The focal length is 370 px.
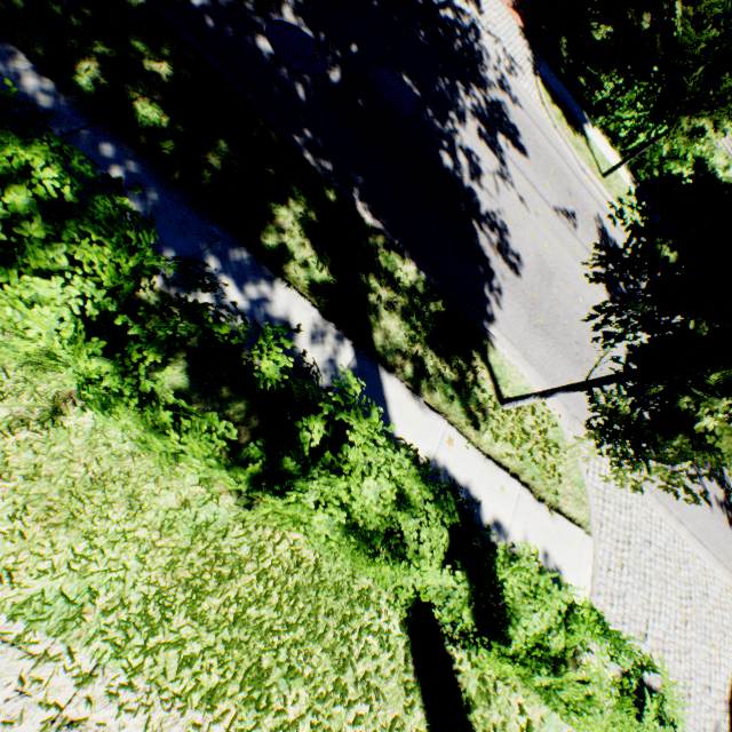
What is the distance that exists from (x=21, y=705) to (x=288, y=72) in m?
8.29

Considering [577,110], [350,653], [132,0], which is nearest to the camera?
[350,653]

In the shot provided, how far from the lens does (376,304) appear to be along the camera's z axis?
5430 mm

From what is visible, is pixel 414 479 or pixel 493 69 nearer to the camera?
pixel 414 479

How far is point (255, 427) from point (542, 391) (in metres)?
4.18

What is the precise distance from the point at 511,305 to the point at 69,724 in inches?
316

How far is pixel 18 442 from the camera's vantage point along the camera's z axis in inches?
122

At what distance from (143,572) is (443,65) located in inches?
451

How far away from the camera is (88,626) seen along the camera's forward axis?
9.85 feet

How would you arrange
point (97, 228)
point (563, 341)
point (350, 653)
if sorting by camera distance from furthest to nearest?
point (563, 341)
point (350, 653)
point (97, 228)

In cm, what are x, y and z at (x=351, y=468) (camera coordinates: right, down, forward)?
(-13, 94, 337)

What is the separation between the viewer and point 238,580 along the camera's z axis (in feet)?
11.9

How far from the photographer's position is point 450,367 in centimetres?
586

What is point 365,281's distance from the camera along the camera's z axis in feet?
18.0

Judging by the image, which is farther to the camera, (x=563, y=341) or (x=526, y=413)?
(x=563, y=341)

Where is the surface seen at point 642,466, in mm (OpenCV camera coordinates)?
(2739, 992, 3629)

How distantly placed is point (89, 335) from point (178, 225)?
1.60 meters

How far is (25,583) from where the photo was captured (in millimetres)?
2848

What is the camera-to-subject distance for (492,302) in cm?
714

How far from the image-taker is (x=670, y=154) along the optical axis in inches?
503

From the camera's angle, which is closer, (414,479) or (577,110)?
(414,479)

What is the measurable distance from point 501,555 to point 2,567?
4.38m

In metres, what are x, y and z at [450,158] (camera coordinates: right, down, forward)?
(1.81, -4.47, 7.88)
